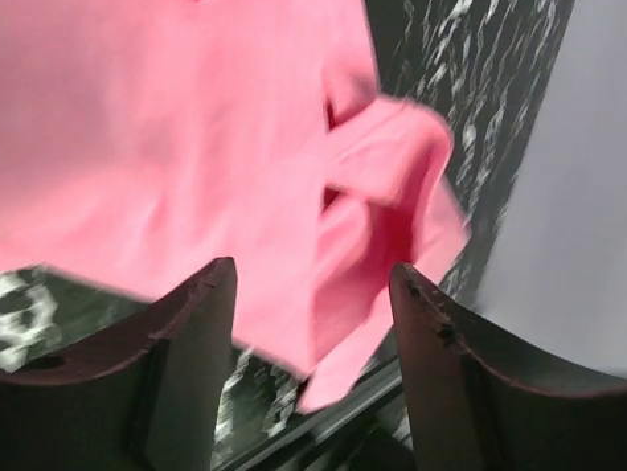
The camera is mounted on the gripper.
Prompt: What's the distance from my viewpoint to point <101, 271>?
Response: It's roughly 194 mm from the lens.

Prompt: Which is at a greater distance from the camera, point <515, 97> or point <369, 128>?
Response: Farther: point <515, 97>

Prompt: Looking at this photo, what's the depth of point <443, 412>?
Response: The camera is 90 mm from point <443, 412>.

Prompt: Tell me how far into the scene point <164, 331> sits, measured from the camera.
Response: Looks like 93 mm.

Prompt: Given 400 mm, is point <122, 134> nearer the camera than that?
Response: Yes.

Prompt: Tell me the distance between the camera and point <11, 64>.
Response: Close to 163 mm.

Prompt: Not the pixel distance, the real one: how far is point <369, 128> from point <11, 64>?
Response: About 178 mm.

